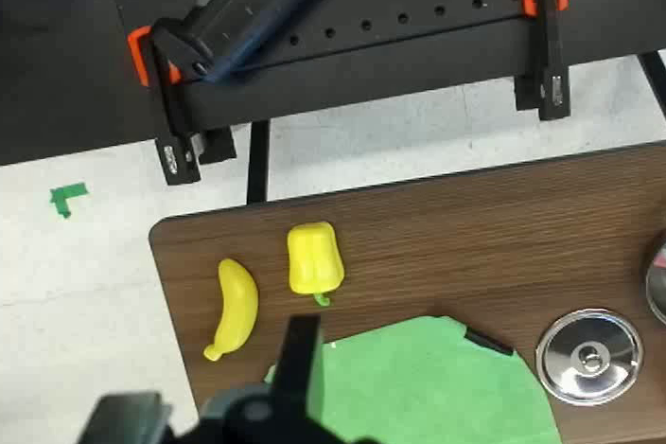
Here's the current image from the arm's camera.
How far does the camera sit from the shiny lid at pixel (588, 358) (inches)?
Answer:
24.7 in
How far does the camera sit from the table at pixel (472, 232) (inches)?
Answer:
23.6 in
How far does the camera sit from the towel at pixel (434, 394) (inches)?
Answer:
25.2 in
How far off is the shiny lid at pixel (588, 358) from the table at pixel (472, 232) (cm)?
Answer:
15.8 cm
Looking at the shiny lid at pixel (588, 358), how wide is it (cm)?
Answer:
9.6 cm
